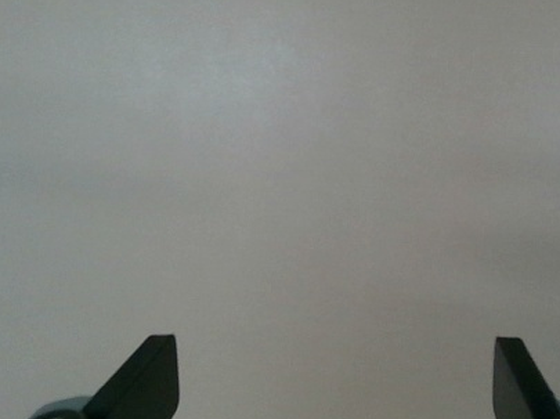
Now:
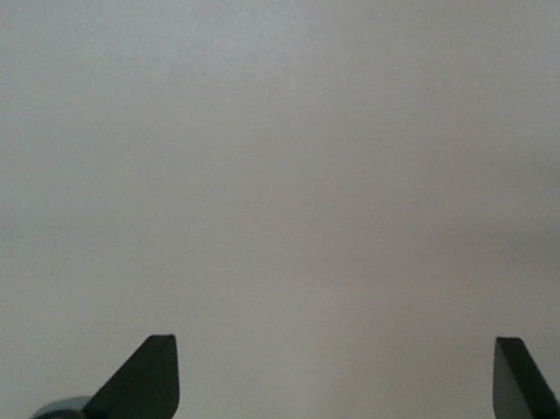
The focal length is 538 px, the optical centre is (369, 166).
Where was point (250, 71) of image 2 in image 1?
[195, 222]
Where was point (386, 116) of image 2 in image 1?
[332, 286]
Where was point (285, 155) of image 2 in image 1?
[222, 313]
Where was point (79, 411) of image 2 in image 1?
on the gripper
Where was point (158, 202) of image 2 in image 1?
[85, 344]
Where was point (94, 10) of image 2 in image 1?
[43, 141]
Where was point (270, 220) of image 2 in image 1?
[200, 378]
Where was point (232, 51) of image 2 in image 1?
[179, 200]
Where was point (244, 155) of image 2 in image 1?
[179, 307]
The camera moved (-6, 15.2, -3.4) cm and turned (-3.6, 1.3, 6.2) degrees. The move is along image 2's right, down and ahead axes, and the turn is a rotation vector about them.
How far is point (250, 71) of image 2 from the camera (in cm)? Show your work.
In image 1: (195, 222)
Lens distortion: small
Corrected for the turn = (195, 222) rotated by (3.6, -1.3, -6.2) degrees = (188, 207)
Parallax in y = 207 - 71 = 136 px
Pixels from centre = 207 - 166 = 41 px
Depth = (focal length * move down - pixels from centre * move ahead) / parallax = (538 * 15.2 - 41 * (-3.4)) / 136 = (8177.6 - (-139.4)) / 136 = 8317 / 136 = 61.2 cm
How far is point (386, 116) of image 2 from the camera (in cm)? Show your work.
In image 1: (332, 286)
Lens distortion: small
Corrected for the turn = (332, 286) rotated by (3.6, -1.3, -6.2) degrees = (331, 255)
Parallax in y = 255 - 116 = 139 px
Pixels from centre = 255 - 166 = 89 px
Depth = (focal length * move down - pixels from centre * move ahead) / parallax = (538 * 15.2 - 89 * (-3.4)) / 139 = (8177.6 - (-302.6)) / 139 = 8480.2 / 139 = 61.0 cm
